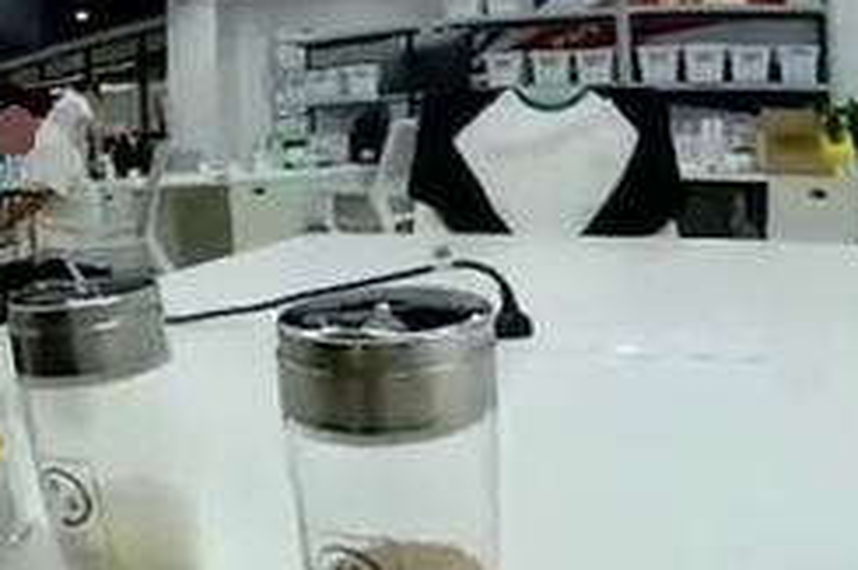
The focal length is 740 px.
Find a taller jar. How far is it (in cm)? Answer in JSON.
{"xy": [383, 372], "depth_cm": 15.7}
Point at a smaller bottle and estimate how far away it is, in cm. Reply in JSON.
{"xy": [110, 435], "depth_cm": 21.0}
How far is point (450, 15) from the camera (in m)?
5.169
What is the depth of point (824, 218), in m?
2.482
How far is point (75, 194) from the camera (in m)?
2.206
